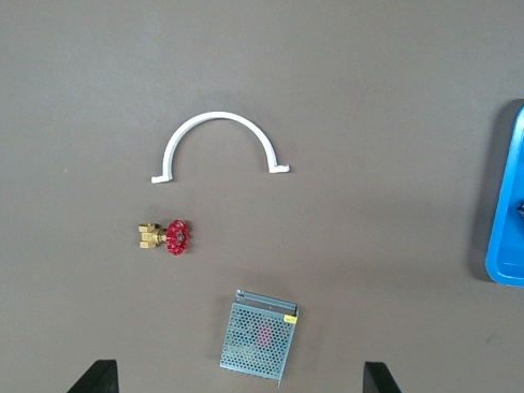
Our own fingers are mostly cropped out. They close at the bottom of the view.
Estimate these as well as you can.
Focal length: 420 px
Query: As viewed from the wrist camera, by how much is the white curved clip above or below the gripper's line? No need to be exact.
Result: 11 centimetres up
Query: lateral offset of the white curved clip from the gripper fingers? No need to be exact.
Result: 2 centimetres right
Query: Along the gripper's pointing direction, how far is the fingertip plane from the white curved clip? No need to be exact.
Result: 44 centimetres
